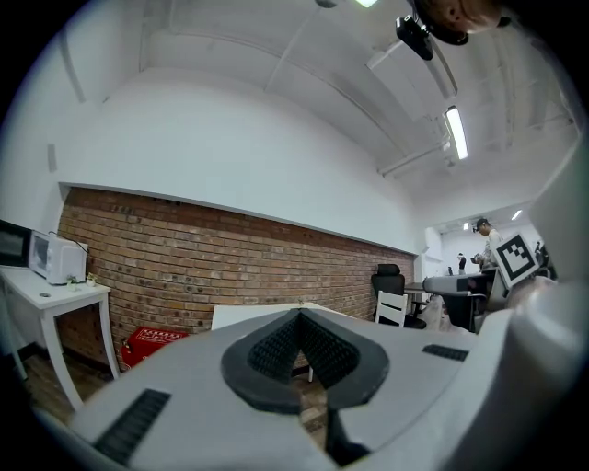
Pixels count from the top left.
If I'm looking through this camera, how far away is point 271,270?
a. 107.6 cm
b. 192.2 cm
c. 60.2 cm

a. 107.6 cm

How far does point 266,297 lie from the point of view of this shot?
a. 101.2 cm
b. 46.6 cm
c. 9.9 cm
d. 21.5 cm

a. 101.2 cm

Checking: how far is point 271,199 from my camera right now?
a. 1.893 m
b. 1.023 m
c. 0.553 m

b. 1.023 m

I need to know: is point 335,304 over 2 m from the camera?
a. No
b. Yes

a. No

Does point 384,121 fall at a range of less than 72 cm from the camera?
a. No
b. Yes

a. No

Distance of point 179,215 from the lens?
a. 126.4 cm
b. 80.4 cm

b. 80.4 cm

